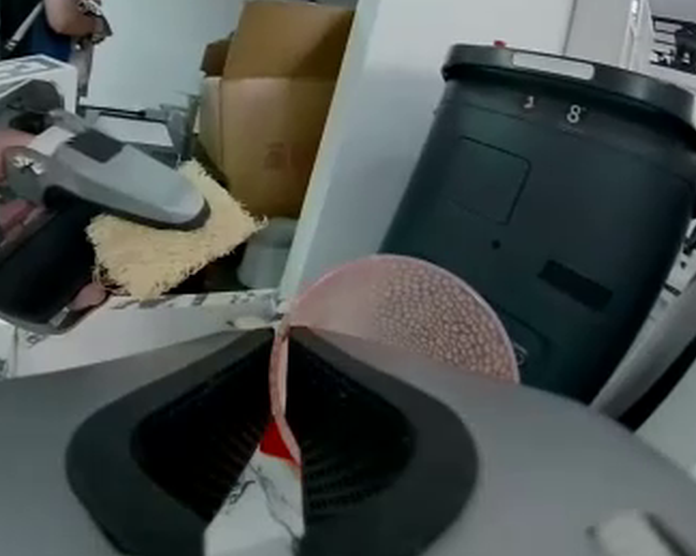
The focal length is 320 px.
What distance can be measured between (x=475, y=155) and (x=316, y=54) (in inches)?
22.61

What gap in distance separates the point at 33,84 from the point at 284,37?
79.0 cm

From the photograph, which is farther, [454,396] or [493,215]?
[493,215]

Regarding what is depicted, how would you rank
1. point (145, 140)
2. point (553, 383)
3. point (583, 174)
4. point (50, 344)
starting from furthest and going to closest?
1. point (145, 140)
2. point (553, 383)
3. point (583, 174)
4. point (50, 344)

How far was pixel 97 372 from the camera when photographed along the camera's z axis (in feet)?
0.23

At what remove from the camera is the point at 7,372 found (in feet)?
0.94

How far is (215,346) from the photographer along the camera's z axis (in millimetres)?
100

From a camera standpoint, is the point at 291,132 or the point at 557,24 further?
the point at 557,24

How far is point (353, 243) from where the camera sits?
1.08 metres

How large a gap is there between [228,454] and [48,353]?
0.55 m

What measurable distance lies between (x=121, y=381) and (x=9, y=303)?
13.1 centimetres

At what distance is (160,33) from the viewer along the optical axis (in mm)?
2239

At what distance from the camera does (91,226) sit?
136 mm

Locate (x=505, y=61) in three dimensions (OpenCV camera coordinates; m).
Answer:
(0.300, -0.357, 0.475)

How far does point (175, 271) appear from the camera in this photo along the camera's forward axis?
0.14m

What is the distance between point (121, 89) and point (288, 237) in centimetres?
279.9

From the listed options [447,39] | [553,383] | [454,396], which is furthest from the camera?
[447,39]

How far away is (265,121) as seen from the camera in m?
0.90

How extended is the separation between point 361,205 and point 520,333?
578mm

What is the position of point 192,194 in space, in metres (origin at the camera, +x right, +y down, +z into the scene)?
(-0.082, -0.041, 0.154)

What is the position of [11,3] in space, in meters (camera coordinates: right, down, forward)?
(-1.158, -0.865, 0.469)

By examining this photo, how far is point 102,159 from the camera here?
5.08 inches

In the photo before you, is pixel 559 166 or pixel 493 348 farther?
pixel 559 166
